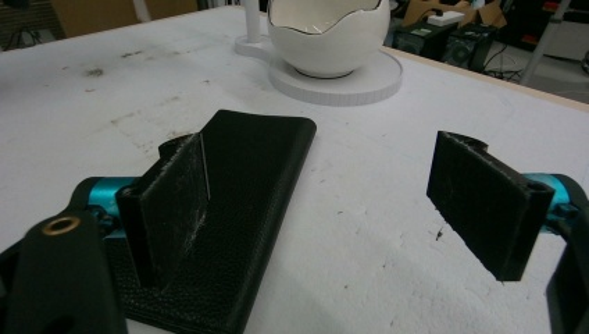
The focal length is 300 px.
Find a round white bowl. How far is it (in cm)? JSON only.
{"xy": [328, 32], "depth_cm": 28.8}
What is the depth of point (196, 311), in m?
0.145
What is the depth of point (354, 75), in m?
0.353
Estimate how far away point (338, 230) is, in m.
0.200
